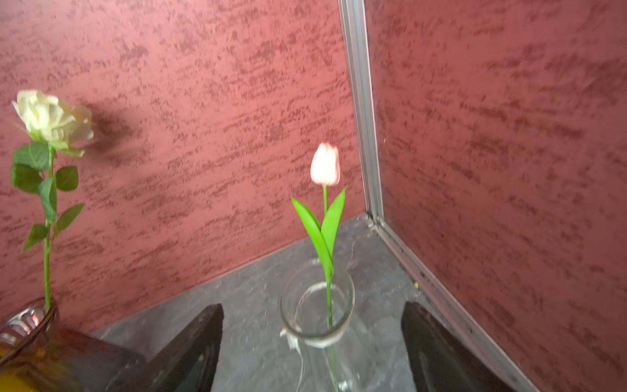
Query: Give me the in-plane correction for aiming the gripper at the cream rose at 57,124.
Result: 0.324 meters to the left / 0.034 meters up
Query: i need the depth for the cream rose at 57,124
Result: 0.280 meters
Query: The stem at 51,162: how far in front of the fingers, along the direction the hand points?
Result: 0.217 meters
